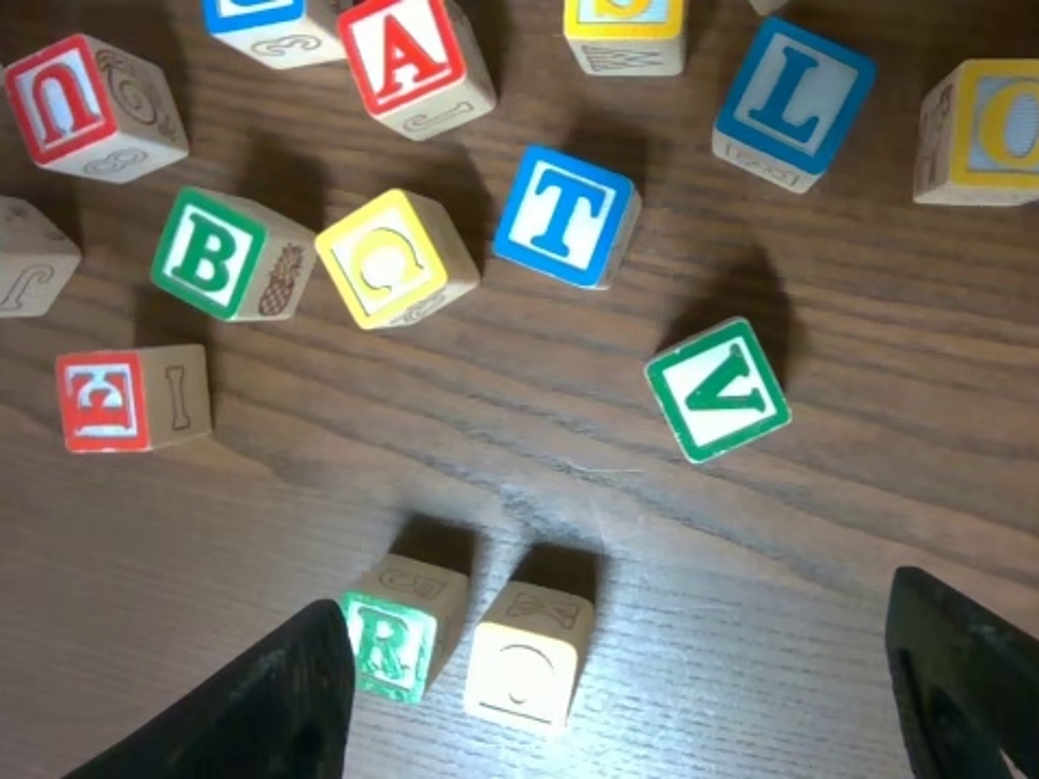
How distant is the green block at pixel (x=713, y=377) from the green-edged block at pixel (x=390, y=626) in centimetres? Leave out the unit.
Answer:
11.8
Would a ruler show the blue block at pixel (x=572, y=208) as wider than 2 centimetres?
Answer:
yes
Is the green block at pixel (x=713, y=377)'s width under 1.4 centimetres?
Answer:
no
